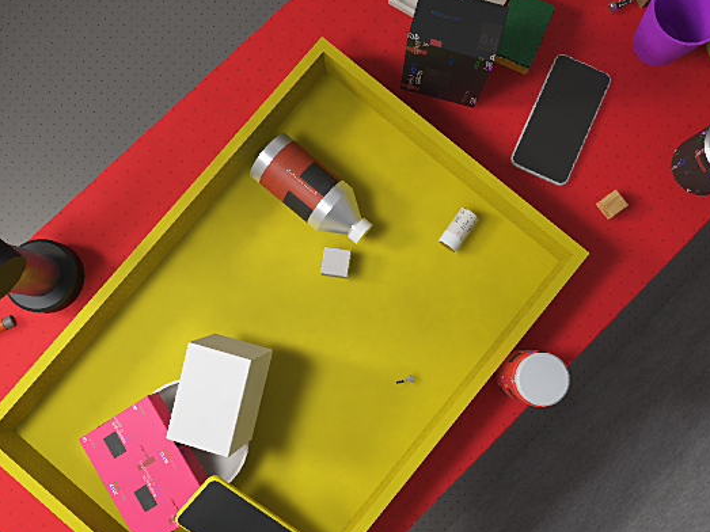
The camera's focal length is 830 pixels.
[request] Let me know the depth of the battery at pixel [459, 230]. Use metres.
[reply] 0.989 m
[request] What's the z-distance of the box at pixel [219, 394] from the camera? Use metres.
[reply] 0.874 m
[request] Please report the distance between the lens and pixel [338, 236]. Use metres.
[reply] 1.016 m
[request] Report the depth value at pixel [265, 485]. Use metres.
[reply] 0.989 m
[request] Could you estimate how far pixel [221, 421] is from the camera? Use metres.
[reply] 0.875 m
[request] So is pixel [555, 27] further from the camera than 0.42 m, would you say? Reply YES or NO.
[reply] YES
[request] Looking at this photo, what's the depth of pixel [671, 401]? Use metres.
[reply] 1.346 m
